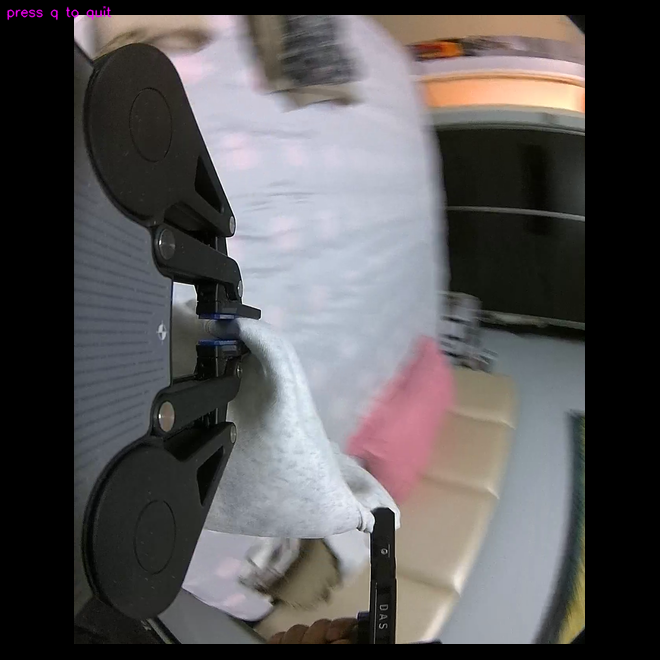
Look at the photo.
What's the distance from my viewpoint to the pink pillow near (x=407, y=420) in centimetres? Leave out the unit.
96.8
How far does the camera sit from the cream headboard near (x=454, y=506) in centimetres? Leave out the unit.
90.2
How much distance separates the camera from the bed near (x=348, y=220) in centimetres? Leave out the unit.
69.1
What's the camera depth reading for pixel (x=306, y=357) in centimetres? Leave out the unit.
63.4
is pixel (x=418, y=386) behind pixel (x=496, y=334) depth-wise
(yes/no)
no
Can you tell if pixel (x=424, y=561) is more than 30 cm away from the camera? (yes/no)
yes
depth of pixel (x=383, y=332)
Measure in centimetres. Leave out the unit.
94.2
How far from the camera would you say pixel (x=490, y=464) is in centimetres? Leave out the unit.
103.5
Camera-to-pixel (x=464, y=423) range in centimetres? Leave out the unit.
128.3
